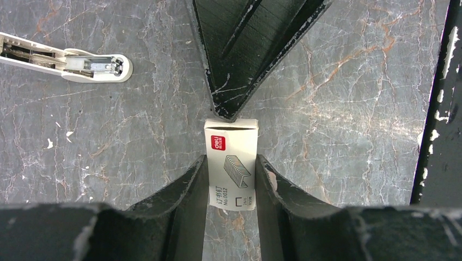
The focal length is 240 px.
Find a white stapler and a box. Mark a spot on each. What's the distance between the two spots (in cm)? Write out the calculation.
White stapler: at (80, 66), depth ≈ 22.9 cm
Box: at (231, 138), depth ≈ 13.0 cm
Offset across the image ≈ 16.4 cm
Depth offset = 22.9 - 13.0 = 9.9 cm
Total distance = √(offset across the image² + depth offset²) = √(16.4² + 9.9²) = 19.2 cm
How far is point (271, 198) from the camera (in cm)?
8.1
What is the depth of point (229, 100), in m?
0.122
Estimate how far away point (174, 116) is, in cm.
23.1
